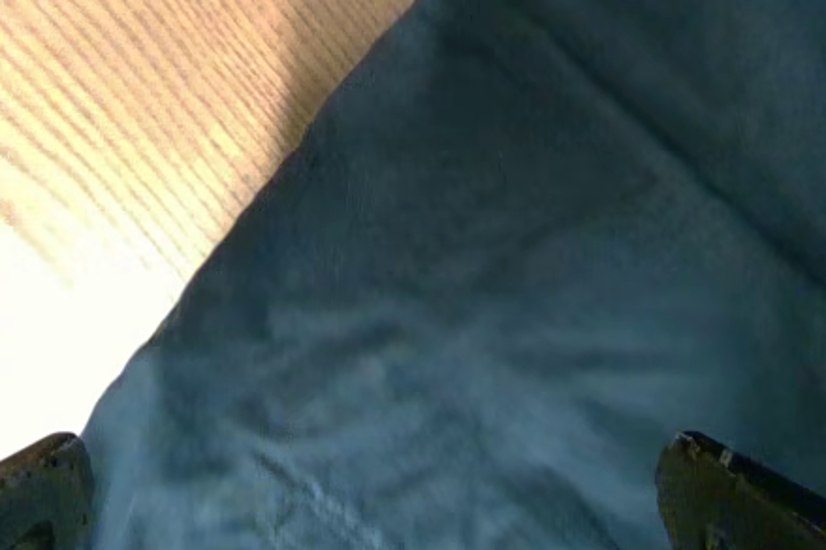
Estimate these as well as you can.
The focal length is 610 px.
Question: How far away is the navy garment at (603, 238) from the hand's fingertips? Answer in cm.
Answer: approximately 10.5 centimetres

